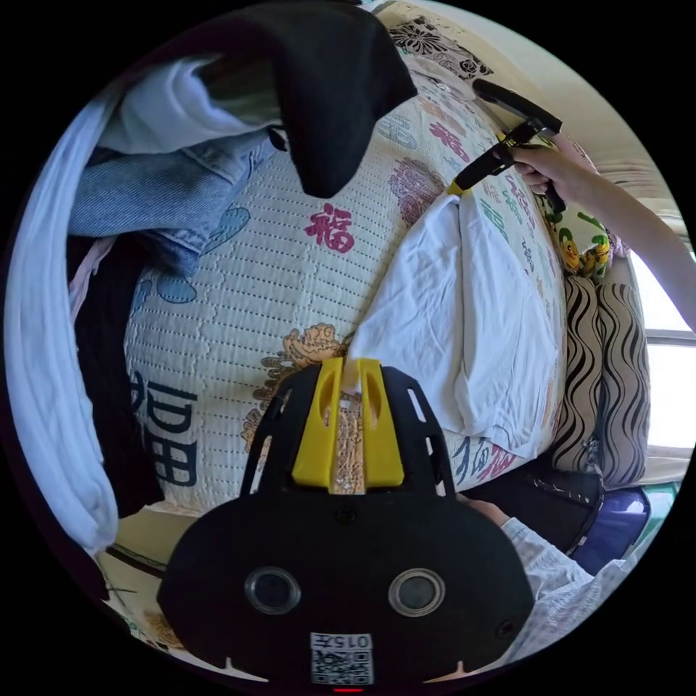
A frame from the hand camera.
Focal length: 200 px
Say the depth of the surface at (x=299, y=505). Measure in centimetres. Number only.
4.8
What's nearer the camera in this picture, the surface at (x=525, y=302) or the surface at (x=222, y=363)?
surface at (x=222, y=363)
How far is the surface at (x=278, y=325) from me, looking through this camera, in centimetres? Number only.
14.5
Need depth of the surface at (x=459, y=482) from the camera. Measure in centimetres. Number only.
24.0
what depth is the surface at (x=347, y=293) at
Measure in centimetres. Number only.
16.9
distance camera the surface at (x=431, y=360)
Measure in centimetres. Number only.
20.6
